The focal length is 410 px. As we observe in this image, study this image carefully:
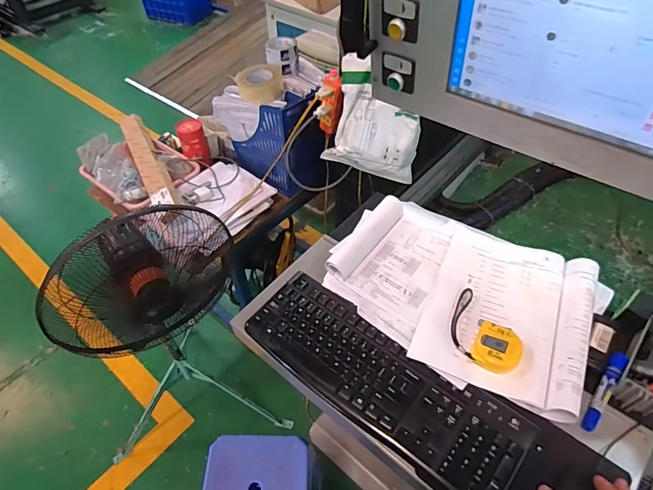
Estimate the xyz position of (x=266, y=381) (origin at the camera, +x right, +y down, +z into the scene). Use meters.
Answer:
(-0.266, 0.600, 1.752)

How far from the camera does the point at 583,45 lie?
19.89 inches

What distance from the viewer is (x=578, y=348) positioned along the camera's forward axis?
0.614m

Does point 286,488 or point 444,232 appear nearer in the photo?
point 444,232

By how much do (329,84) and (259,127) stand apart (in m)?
0.261

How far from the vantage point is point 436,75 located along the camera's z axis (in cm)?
65.5

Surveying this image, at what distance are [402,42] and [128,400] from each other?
6.183ft

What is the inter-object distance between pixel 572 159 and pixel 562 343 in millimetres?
274

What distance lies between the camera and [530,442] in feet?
1.821

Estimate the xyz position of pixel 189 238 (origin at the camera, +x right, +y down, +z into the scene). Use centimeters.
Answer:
(-40.0, -1.7, 118.2)

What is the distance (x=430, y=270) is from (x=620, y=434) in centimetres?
35.7

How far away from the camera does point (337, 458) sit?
1.458 meters

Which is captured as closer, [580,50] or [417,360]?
[580,50]

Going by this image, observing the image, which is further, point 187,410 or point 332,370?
point 187,410

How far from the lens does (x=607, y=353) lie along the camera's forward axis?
0.637 meters

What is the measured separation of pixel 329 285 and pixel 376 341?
13.6 cm

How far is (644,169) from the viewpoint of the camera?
562 mm

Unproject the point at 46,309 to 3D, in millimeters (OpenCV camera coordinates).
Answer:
(-569, 131, 804)

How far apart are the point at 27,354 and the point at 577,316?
7.667ft

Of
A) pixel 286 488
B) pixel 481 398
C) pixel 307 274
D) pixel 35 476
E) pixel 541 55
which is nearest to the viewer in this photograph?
pixel 541 55

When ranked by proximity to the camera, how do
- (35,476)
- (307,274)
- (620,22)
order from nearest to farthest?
(620,22), (307,274), (35,476)

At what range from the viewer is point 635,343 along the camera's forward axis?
25.78 inches

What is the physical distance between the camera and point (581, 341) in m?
0.623
